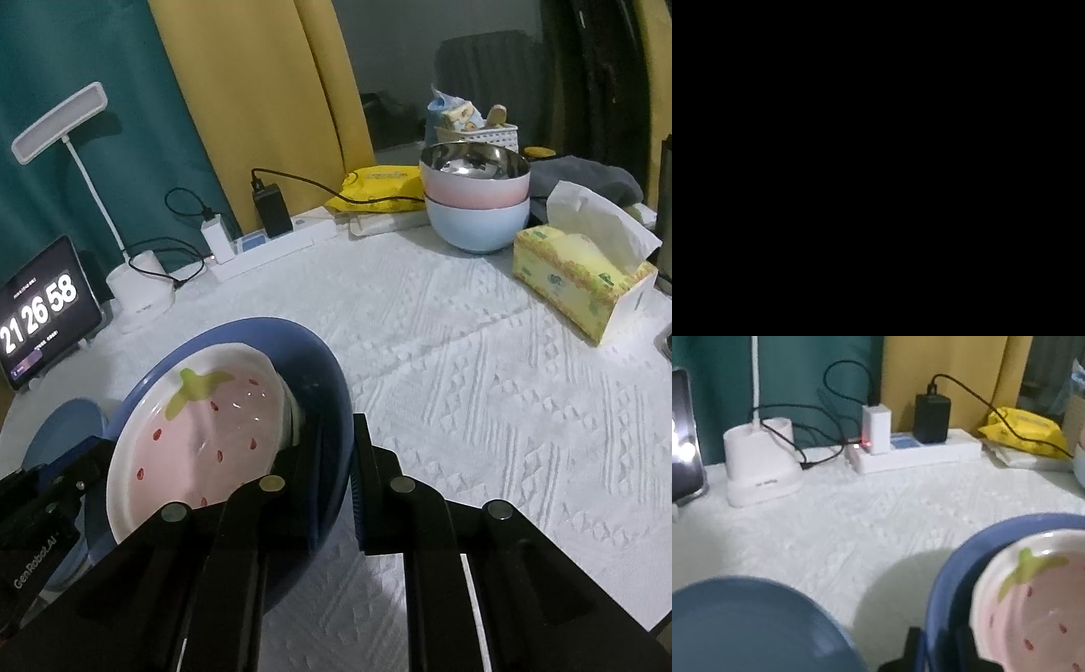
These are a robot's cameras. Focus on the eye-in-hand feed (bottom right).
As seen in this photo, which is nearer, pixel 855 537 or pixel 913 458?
pixel 855 537

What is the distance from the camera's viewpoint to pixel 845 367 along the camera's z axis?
426 mm

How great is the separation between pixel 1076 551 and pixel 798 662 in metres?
0.177

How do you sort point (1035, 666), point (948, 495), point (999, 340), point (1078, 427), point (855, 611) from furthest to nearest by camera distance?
point (1078, 427) → point (999, 340) → point (948, 495) → point (855, 611) → point (1035, 666)

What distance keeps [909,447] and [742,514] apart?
229 millimetres

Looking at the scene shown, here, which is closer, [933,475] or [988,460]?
[933,475]

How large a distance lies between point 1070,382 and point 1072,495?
0.237 metres

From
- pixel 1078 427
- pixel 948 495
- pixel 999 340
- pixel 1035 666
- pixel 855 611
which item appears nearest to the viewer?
pixel 1035 666

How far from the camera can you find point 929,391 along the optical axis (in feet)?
1.292

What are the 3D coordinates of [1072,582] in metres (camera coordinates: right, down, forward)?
(0.114, 0.044, 0.153)

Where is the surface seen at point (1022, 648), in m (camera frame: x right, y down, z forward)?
(0.079, 0.079, 0.145)

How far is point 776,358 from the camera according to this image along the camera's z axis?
0.367 meters

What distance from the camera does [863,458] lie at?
1.298 ft

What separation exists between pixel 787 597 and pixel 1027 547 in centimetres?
14.1

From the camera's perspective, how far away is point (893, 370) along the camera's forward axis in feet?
1.349

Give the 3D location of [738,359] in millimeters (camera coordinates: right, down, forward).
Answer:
(-193, -197, 351)

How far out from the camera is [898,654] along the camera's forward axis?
0.187m

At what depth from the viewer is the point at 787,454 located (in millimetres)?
386

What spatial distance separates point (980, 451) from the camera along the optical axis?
1.545 feet

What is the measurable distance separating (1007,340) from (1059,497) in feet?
0.838

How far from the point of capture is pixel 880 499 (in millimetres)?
350

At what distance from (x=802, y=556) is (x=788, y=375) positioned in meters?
0.257

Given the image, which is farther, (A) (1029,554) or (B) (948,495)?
(B) (948,495)
